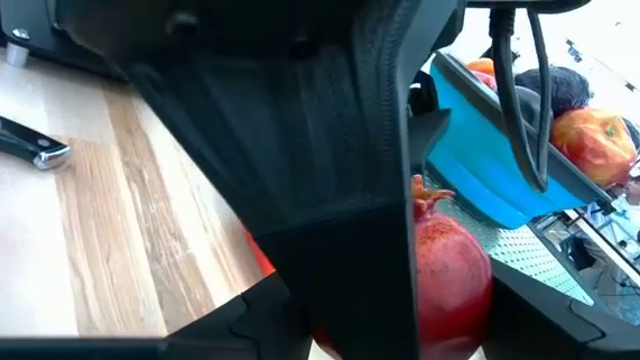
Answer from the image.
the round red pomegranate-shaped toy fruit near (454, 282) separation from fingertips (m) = 0.032
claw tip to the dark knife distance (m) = 0.263
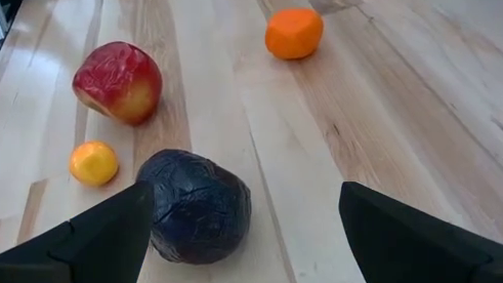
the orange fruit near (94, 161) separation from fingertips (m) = 0.148
